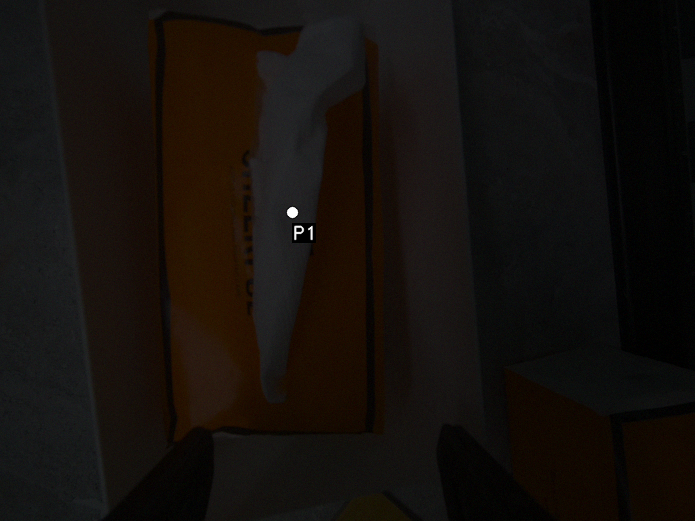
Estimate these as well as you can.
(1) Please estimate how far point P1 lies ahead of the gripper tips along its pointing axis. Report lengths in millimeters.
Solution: 41 millimetres.
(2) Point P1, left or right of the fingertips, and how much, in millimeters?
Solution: Left: 11 millimetres.
